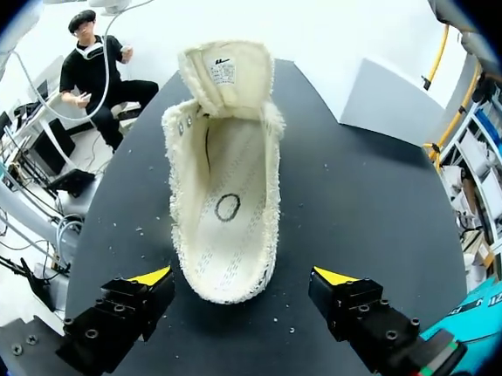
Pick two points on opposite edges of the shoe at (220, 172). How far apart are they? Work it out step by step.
True span ~ 7.5 cm
Opposite edges: (169, 177), (278, 168)
Span in pixels = sqrt((278 - 169)**2 + (177 - 168)**2) = 109 px
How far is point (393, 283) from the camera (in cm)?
14.9
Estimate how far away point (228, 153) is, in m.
0.219
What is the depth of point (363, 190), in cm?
21.0
